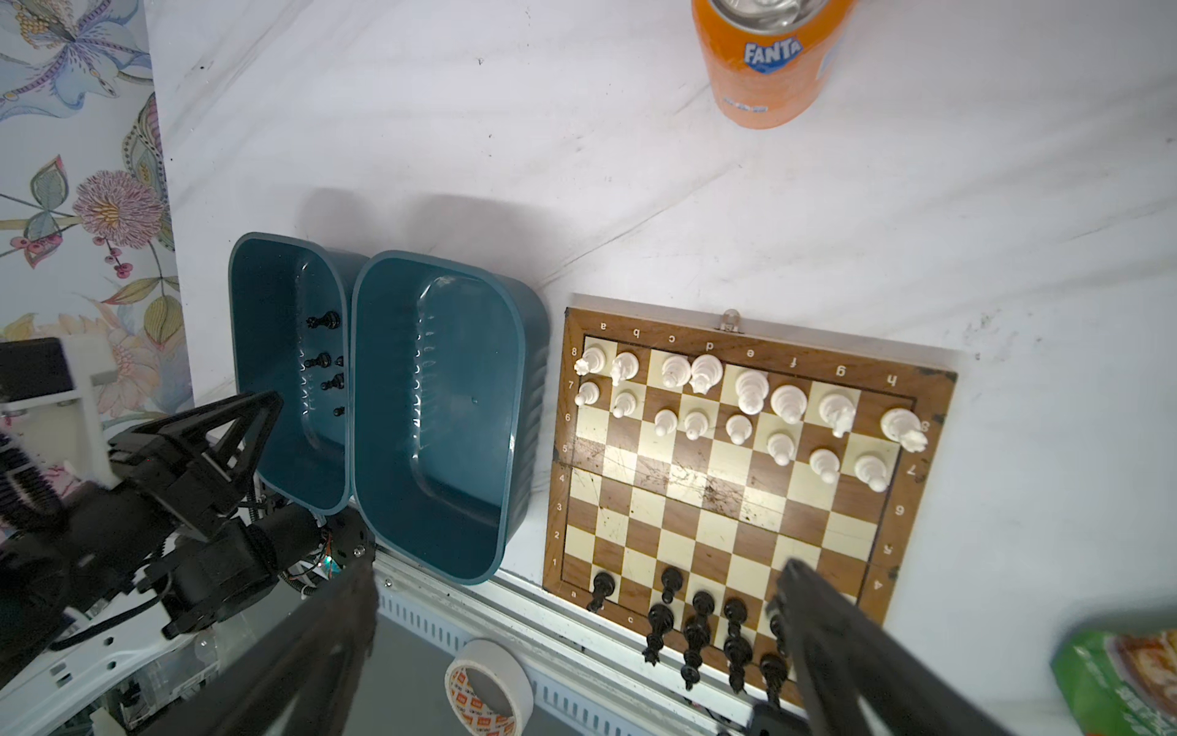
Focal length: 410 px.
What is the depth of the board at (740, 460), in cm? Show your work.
Actual span ≈ 23.6 cm
Edges: (704, 662), (762, 339)
Span in pixels = sqrt((762 - 704)^2 + (662 - 339)^2) = 328 px
Distance from the camera = focal length * actual span / span in pixels = 410 * 23.6 / 328 = 29.5 cm
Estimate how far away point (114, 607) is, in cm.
36.0
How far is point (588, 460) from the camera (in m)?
0.328
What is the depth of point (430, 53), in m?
0.343
